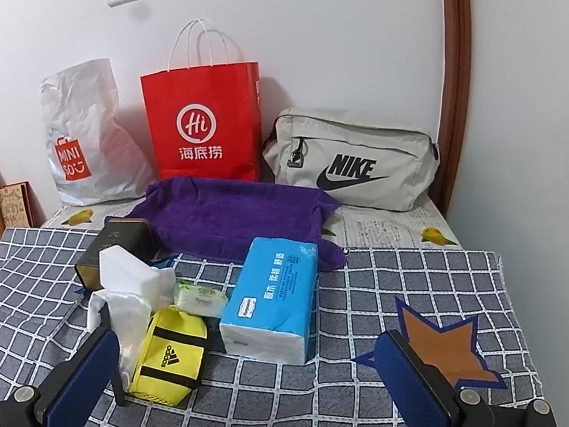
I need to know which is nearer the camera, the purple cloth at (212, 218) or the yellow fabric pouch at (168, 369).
The yellow fabric pouch

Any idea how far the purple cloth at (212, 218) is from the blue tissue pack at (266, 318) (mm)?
Around 300 mm

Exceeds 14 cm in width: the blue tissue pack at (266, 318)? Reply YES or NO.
NO

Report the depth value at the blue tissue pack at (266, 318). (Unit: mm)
Around 292 mm

